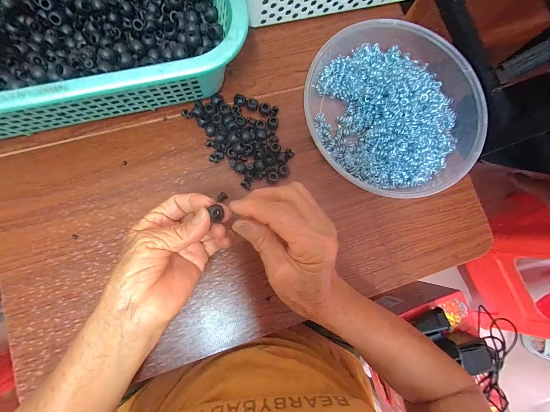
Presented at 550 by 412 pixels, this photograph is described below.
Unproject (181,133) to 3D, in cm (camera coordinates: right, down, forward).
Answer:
(-11.7, -9.1, 30.9)

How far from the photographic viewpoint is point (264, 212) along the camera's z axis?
18.5 centimetres

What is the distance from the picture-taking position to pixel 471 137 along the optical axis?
0.310 m

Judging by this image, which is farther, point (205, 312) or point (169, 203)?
point (205, 312)

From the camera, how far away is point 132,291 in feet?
0.604

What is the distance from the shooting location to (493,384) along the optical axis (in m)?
0.447

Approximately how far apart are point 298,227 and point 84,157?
27.8 centimetres

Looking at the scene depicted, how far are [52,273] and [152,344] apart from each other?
166mm

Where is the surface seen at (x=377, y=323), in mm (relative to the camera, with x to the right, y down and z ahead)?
(95, 109, 229)

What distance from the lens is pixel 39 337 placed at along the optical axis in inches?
10.22

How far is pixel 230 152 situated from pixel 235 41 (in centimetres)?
11.5

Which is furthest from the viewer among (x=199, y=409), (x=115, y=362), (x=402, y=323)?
(x=402, y=323)

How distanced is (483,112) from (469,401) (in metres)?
0.327

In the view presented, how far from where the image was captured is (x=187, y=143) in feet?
1.016

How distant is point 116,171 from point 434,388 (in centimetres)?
41.6

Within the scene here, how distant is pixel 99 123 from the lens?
0.296 meters

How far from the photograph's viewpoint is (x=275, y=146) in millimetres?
308

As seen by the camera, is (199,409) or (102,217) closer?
(199,409)

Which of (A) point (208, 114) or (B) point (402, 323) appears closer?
(B) point (402, 323)

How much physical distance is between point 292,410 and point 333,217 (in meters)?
0.200

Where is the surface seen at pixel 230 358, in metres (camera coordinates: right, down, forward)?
(-0.052, 0.180, 0.292)

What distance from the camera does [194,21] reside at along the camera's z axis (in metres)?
0.260

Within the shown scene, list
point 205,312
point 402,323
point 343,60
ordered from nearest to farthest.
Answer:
point 402,323, point 205,312, point 343,60
